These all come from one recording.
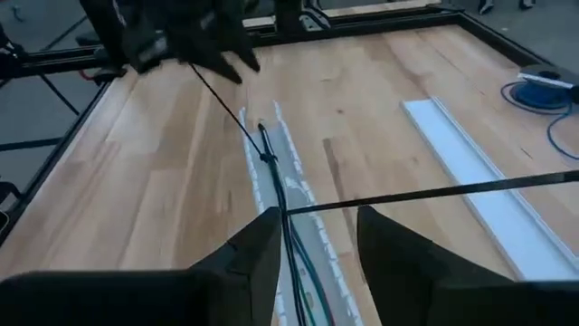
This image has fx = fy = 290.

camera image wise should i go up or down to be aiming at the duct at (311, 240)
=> down
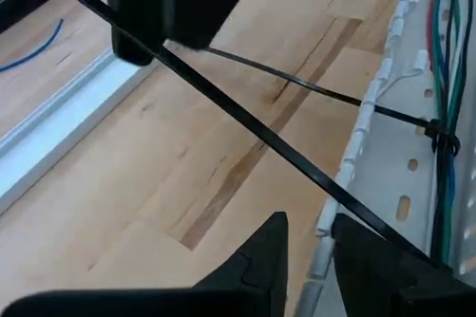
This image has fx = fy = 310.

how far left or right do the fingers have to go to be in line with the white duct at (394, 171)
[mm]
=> right: 45 mm
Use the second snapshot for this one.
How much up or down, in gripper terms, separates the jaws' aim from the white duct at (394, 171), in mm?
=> up: 4 mm
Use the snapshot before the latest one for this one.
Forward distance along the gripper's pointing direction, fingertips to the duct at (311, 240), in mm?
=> 147 mm
